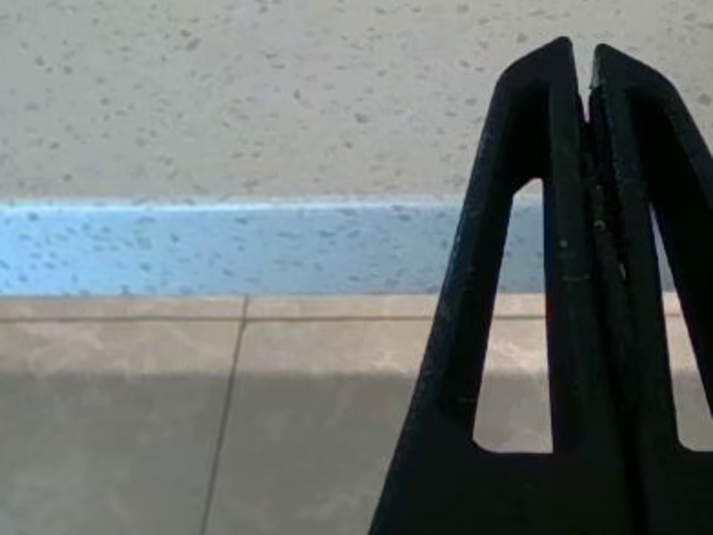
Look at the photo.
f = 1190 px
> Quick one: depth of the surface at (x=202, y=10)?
Approximately 381 millimeters
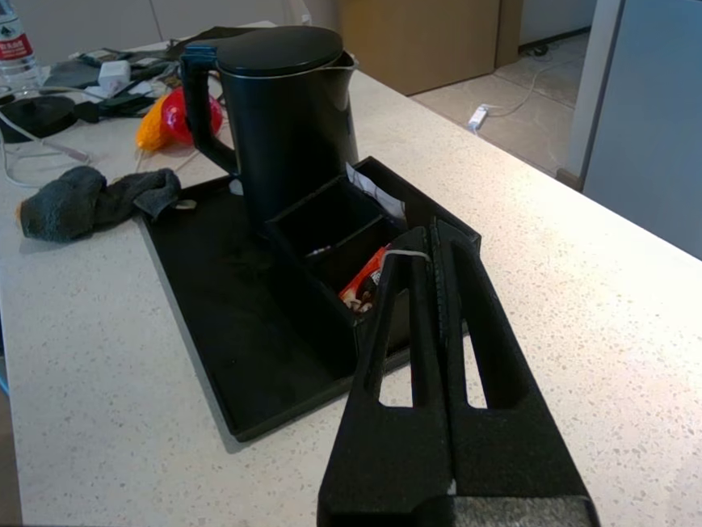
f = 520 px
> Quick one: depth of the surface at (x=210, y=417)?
Approximately 410 millimeters
